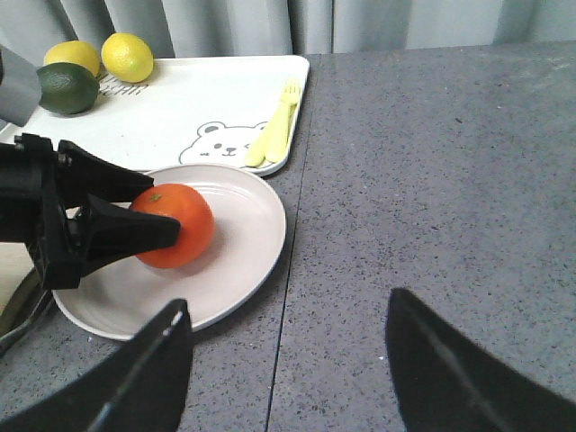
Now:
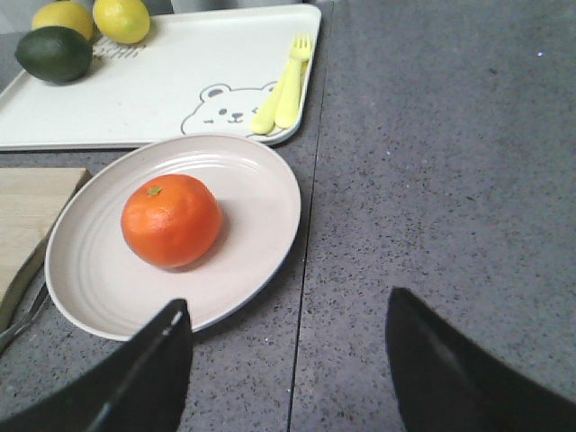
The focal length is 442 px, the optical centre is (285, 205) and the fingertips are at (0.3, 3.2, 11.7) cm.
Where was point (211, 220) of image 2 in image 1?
[206, 229]
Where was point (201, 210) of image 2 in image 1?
[197, 217]
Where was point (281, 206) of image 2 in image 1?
[268, 229]
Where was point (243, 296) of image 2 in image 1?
[231, 303]
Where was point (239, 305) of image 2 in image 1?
[227, 311]
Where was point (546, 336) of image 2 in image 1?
[495, 344]
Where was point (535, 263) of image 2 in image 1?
[488, 283]
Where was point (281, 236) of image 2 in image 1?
[267, 254]
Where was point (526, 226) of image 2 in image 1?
[482, 252]
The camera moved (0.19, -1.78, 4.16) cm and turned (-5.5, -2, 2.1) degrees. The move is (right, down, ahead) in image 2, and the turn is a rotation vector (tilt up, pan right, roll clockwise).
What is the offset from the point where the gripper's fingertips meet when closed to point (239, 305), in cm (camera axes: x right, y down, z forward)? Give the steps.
In image 1: (227, 311)
Lens distortion: small
Without the rotation = (227, 311) rotated by (5.5, 2, -2.1) degrees = (247, 268)
Disparity in y = 268 − 305 = -37 px
Pixels from centre = 268 − 205 = 63 px
Depth = (focal length × move down − pixels from centre × move ahead) ÷ disparity = (442 × (-1.78) − 63 × 4.16) ÷ (-37) = (-786.76 − 262.08) ÷ (-37) = -1048.84 ÷ (-37) = 28.3 cm
Right of the camera = (x − centre x) × depth ÷ focal length = (239 − 285) × 28.3 ÷ 442 = -2.9 cm
Down from the camera = (y − centre y) × depth ÷ focal length = (305 − 205) × 28.3 ÷ 442 = 6.4 cm
From the fingertips = (right, down, depth) − fingertips = (-2.9, 6.4, 28.3) − (0.3, 3.2, 11.7) = (-3.2, 3.2, 16.6) cm
Would closing now pinch that exact spot? no
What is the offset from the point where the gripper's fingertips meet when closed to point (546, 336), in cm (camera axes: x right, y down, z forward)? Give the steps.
In image 1: (495, 344)
Lens distortion: small
Without the rotation = (495, 344) rotated by (5.5, 2, -2.1) degrees = (513, 293)
Disparity in y = 293 − 336 = -43 px
Pixels from centre = 293 − 205 = 88 px
Depth = (focal length × move down − pixels from centre × move ahead) ÷ disparity = (442 × (-1.78) − 88 × 4.16) ÷ (-43) = (-786.76 − 366.08) ÷ (-43) = -1152.84 ÷ (-43) = 26.8 cm
Right of the camera ≈ 15.7 cm
Down from the camera ≈ 7.8 cm
From the fingertips = (right, down, depth) − fingertips = (15.7, 7.8, 26.8) − (0.3, 3.2, 11.7) = (15.4, 4.6, 15.1) cm
Would closing now pinch that exact spot? no
